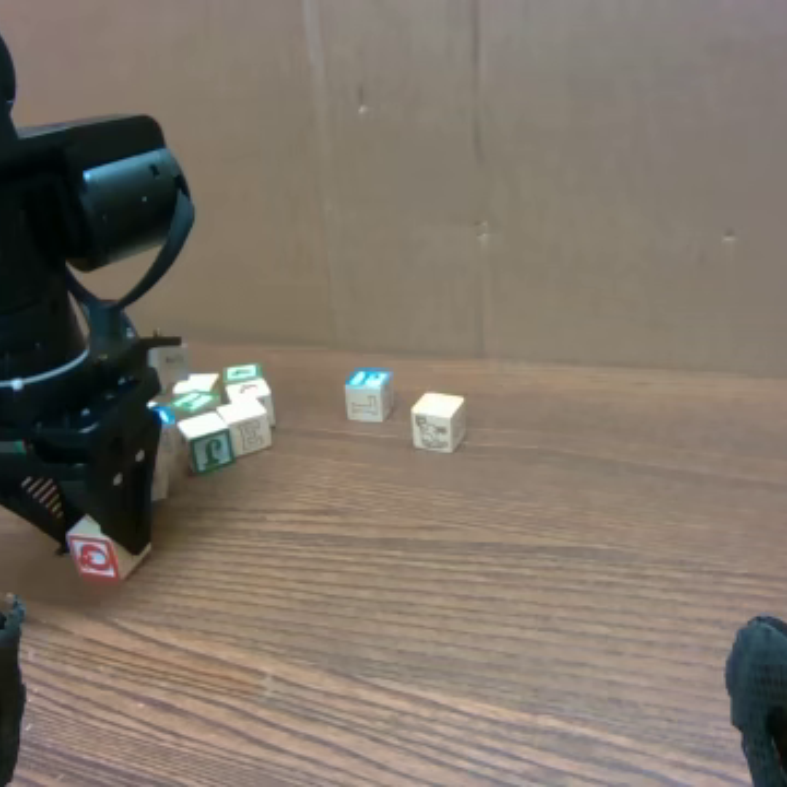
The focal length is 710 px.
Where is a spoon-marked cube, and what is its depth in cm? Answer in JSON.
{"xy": [206, 436], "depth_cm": 49.4}
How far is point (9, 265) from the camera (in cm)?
31.4
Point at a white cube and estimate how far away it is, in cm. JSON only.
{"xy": [438, 412], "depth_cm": 49.2}
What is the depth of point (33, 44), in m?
0.689
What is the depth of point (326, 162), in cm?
62.8
